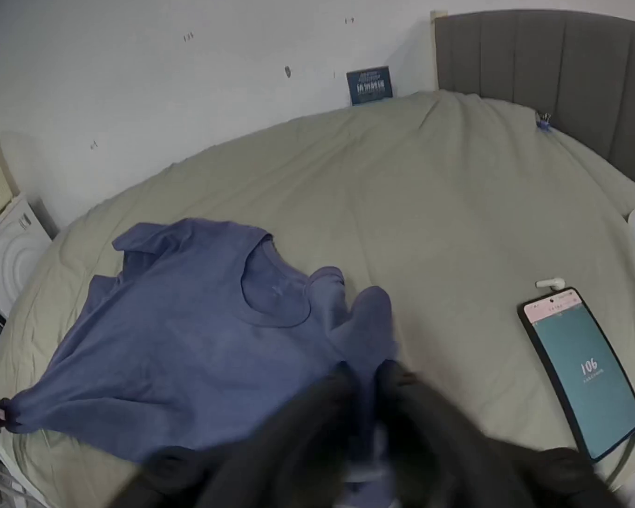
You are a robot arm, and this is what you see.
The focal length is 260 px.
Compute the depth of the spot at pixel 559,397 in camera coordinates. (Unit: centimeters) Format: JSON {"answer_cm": 12.7}
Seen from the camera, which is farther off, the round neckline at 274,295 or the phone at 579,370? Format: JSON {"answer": "round neckline"}
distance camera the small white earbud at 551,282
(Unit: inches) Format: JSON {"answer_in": 7.7}
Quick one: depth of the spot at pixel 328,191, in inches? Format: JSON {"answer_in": 16.4}
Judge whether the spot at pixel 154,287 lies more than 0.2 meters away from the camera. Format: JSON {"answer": true}
